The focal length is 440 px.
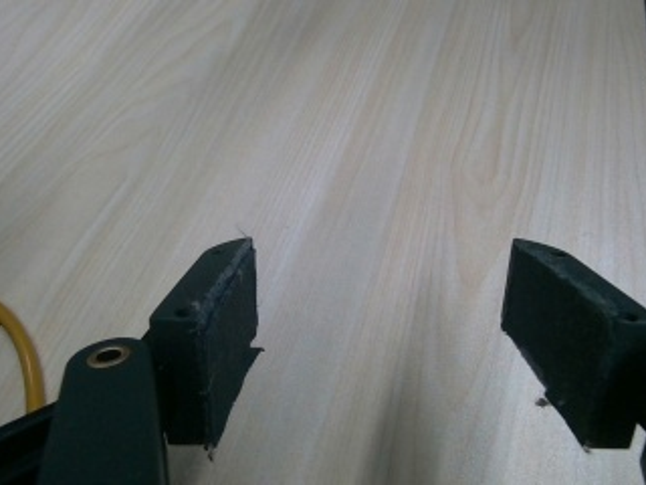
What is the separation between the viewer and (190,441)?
7.6 cm

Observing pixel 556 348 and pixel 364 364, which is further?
pixel 364 364

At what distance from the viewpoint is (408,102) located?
21.7 centimetres

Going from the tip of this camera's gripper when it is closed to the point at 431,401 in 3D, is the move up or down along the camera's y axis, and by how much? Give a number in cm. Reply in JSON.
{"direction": "down", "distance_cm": 4.4}

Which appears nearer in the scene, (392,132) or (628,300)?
(628,300)

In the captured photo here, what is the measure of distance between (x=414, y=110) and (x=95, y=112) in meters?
0.17

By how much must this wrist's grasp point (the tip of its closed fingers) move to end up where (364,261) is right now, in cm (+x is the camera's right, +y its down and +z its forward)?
(0.1, 0.0, 5.7)

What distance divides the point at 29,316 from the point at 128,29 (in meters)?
0.19

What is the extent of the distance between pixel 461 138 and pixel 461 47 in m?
0.07

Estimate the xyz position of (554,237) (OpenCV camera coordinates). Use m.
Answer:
(0.091, -0.002, 0.167)

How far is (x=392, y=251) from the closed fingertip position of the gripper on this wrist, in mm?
60

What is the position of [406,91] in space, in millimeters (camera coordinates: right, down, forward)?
(43, -77, 221)

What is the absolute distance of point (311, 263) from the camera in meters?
0.17

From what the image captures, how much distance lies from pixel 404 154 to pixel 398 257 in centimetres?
5.5

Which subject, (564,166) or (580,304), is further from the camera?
(564,166)

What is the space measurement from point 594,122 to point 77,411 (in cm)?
22.5

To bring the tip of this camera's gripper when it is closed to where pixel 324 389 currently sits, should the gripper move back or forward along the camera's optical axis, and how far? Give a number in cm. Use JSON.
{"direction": "forward", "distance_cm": 3.2}

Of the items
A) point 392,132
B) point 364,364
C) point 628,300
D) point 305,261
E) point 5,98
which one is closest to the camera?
point 628,300

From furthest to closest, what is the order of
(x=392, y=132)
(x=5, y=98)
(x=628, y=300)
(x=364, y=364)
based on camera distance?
(x=5, y=98), (x=392, y=132), (x=364, y=364), (x=628, y=300)

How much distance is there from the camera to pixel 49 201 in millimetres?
205

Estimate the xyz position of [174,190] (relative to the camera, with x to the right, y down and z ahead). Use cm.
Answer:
(-6.6, -2.3, 20.0)

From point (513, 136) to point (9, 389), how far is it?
0.23 metres

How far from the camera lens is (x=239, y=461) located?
0.447 feet

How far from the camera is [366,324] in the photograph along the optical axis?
156 millimetres

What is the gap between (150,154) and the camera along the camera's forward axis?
0.705 feet

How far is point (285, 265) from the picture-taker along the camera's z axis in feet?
0.57

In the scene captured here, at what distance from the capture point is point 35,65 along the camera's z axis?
0.873 feet
